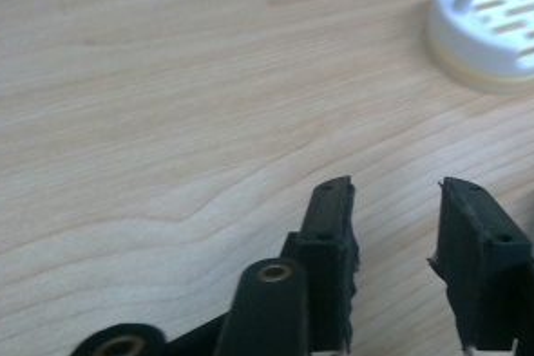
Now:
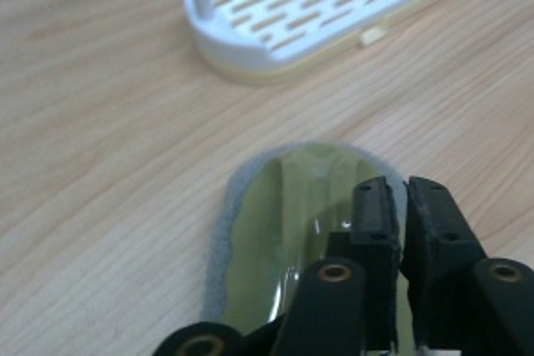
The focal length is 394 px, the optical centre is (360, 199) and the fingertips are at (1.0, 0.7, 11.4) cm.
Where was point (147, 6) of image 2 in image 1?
out of view
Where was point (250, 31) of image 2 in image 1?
[491, 33]
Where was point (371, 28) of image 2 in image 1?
out of view
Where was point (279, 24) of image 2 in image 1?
[518, 31]
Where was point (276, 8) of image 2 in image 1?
[515, 14]
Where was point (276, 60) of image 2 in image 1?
[518, 68]
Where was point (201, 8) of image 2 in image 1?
out of view
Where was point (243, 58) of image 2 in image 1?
[484, 59]
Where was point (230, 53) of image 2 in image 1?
[475, 51]
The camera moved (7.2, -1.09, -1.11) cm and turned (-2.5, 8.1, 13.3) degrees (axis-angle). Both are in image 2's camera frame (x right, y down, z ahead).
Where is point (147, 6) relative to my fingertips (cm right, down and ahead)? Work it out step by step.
Match in image 1: out of view, so can't triangulate
Depth ≈ 22.3 cm
Right of the camera ≈ -12.2 cm
Down from the camera ≈ -11.1 cm
From the fingertips = (right, down, depth) - fingertips = (-12.2, -11.1, 22.3) - (1.0, 0.7, 11.4) = (-13.2, -11.8, 10.9) cm
Would the fingertips close on that exact spot? no
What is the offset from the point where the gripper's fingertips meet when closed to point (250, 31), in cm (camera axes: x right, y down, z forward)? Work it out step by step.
Match in image 1: (491, 33)
Lens distortion: small
Without the rotation = (491, 33) rotated by (2.5, -8.1, -13.3) degrees = (391, -2)
Shift in x = 391 - 250 = 141 px
Pixels from centre = 391 - 360 = 31 px
Depth = (focal length × move right - pixels from centre × move ahead) / shift = (394 × 7.2 - 31 × (-1.11)) / 141 = (2836.8 - (-34.41)) / 141 = 2871.21 / 141 = 20.4 cm
Right of the camera = (x - centre x) × depth / focal length = (250 - 360) × 20.4 / 394 = -5.7 cm
Down from the camera = (y - centre y) × depth / focal length = (31 - 199) × 20.4 / 394 = -8.7 cm
From the fingertips = (right, down, depth) - fingertips = (-5.7, -8.7, 20.4) - (1.0, 0.7, 11.4) = (-6.7, -9.4, 9.0) cm
Would the fingertips close on that exact spot? no
